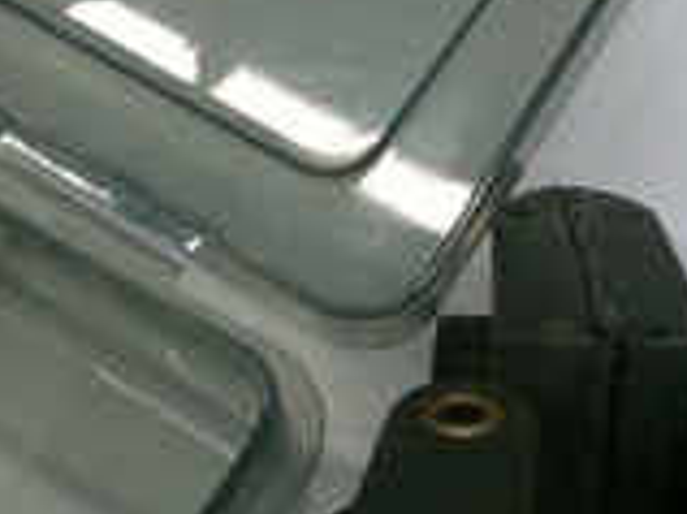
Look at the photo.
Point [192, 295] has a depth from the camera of 11.2 cm.
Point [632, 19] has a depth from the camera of 12.8 cm.
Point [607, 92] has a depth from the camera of 12.4 cm.
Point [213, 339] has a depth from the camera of 11.2 cm.
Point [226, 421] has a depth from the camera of 10.8 cm.
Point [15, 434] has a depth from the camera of 11.0 cm.
